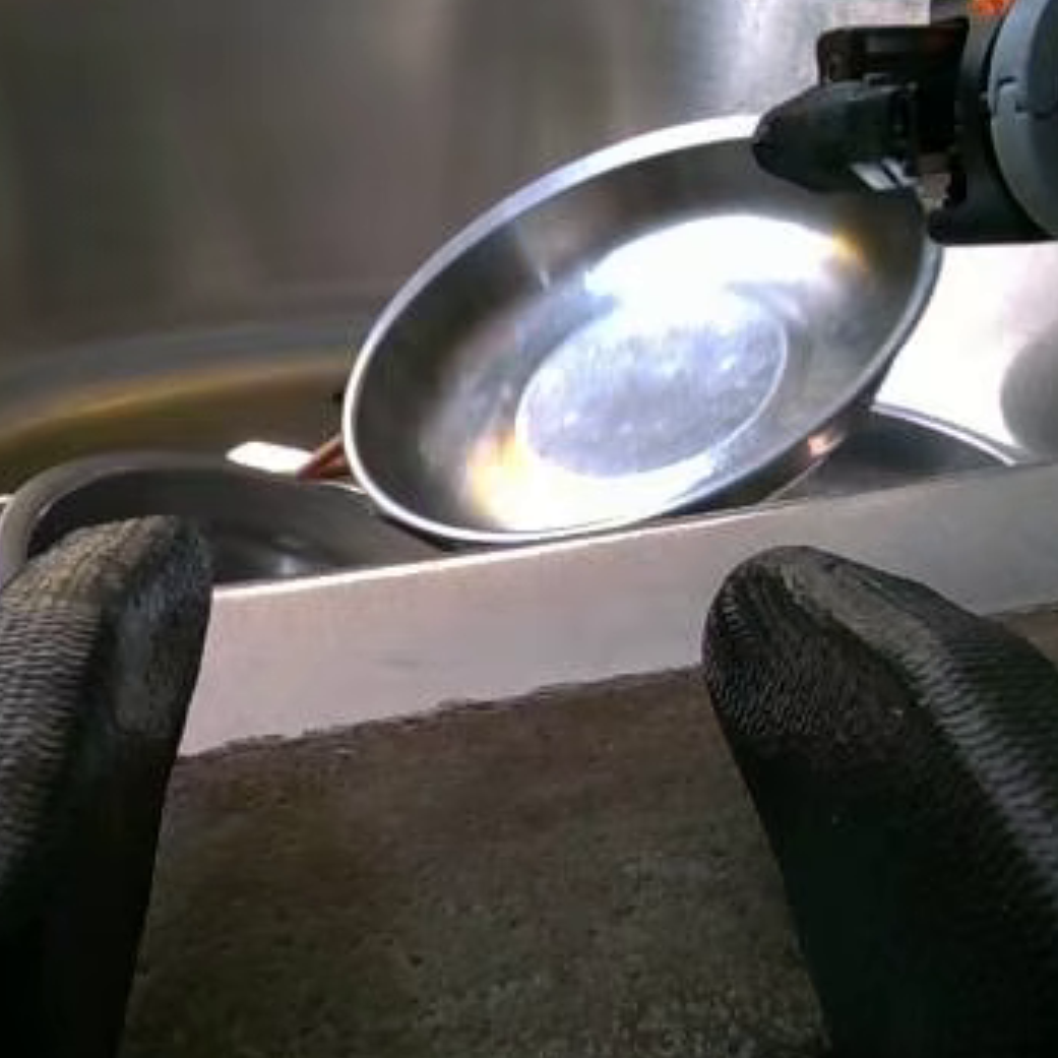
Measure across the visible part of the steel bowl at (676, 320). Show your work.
Real size ≈ 15.3 cm
Edge pixels: (350, 386), (936, 269)
Size in pixels = √((936 - 350)² + (386 - 269)²) = 598 px
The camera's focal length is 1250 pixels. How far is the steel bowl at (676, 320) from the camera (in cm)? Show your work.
Depth = focal length · real size / size in pixels = 1250 · 15.3 / 598 = 32.0 cm
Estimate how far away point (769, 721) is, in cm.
9.6
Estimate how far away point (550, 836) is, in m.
0.10
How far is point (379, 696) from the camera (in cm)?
11.6
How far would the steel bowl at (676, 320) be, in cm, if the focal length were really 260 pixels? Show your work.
Depth = focal length · real size / size in pixels = 260 · 15.3 / 598 = 6.7 cm
